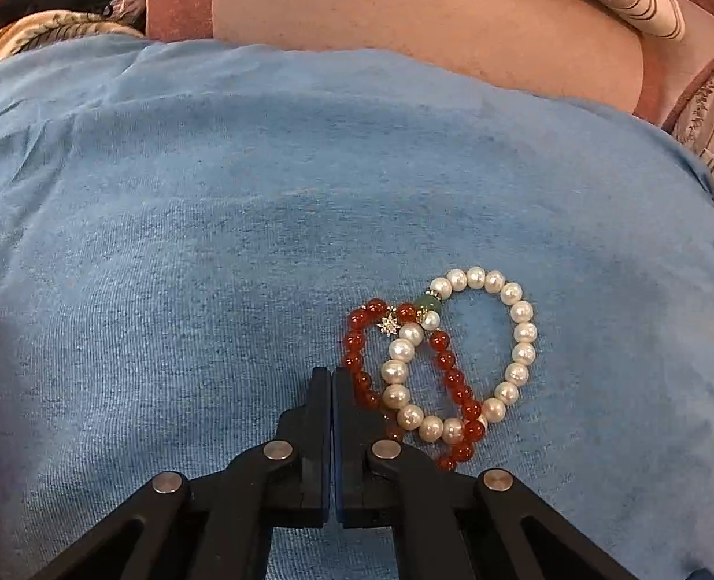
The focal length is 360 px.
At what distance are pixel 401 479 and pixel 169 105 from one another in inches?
8.56

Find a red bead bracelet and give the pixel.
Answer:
[357,355]

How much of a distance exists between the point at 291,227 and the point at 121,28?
1.338ft

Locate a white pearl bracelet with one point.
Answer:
(518, 347)

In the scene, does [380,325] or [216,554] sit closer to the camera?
[216,554]

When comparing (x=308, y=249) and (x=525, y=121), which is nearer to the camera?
(x=308, y=249)

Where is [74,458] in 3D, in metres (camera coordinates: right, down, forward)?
(-0.092, 0.057, 0.080)

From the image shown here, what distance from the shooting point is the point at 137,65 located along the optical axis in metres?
0.233

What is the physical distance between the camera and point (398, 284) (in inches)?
5.66

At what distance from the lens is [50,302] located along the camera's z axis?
0.349 feet

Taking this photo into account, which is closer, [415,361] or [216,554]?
[216,554]

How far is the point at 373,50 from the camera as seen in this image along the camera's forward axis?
1.064ft

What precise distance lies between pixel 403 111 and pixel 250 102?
0.101 meters

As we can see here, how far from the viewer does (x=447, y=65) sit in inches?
14.00

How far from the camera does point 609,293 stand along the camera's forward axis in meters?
0.168

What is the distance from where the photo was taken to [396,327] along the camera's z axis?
13.4cm

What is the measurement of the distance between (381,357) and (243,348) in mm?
49

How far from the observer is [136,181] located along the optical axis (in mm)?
149

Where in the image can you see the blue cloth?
(219, 247)

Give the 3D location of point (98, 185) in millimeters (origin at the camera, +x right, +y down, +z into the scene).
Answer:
(-136, -56, 146)
